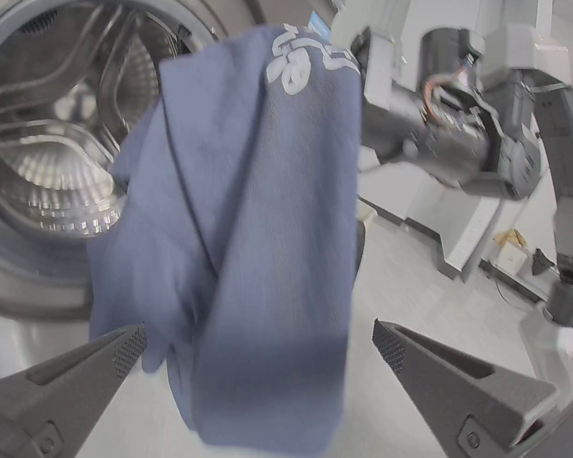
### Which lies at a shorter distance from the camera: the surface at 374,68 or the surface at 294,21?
The surface at 374,68

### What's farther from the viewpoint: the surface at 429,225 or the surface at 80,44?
The surface at 429,225

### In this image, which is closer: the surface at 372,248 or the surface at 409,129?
The surface at 409,129

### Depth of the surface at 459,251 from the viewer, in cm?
About 156.3 cm

